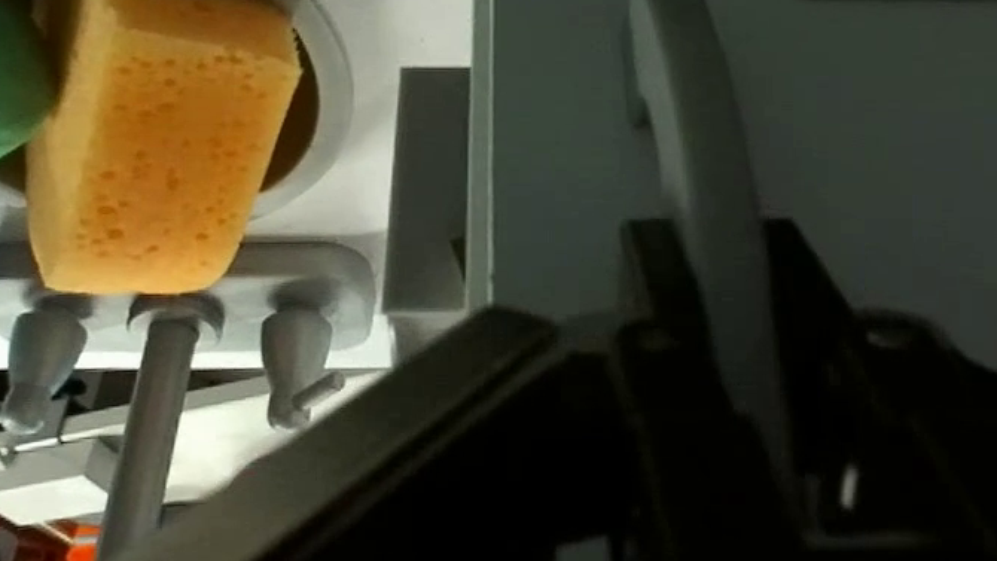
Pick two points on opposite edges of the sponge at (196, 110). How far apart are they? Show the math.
True span ≈ 6.7 cm
Opposite edges: (57, 102), (283, 116)
Span in pixels = √((283 − 57)² + (116 − 102)²) = 226 px
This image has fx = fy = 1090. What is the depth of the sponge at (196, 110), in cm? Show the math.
Distance = focal length × true span / span in pixels = 1090 × 6.7 / 226 = 32.3 cm
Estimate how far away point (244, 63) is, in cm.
32.6
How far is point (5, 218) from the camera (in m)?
0.423
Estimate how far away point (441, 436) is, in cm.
10.8
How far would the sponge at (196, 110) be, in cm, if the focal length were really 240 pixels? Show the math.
Distance = focal length × true span / span in pixels = 240 × 6.7 / 226 = 7.1 cm
